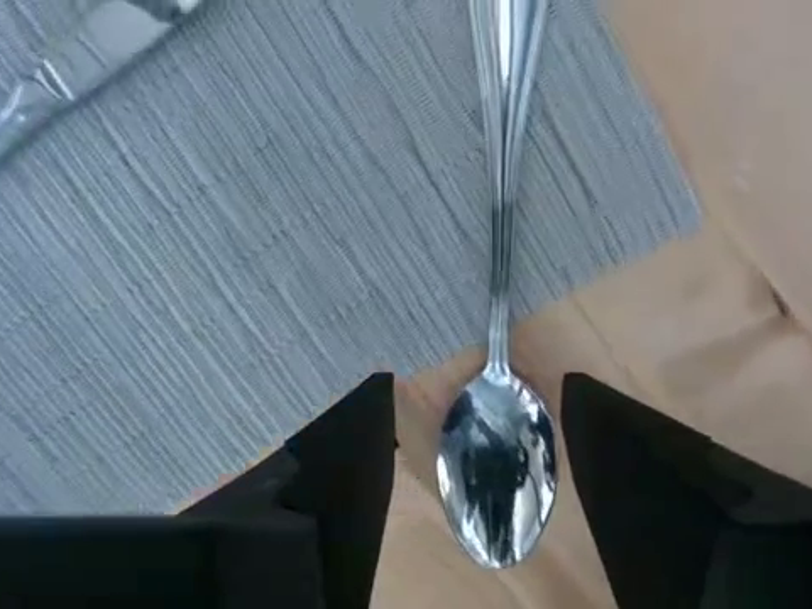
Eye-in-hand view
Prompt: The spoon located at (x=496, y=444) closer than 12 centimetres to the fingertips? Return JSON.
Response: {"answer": true}

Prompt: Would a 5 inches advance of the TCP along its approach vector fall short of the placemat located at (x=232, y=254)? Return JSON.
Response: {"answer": false}

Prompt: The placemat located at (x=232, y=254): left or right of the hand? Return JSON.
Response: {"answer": "left"}

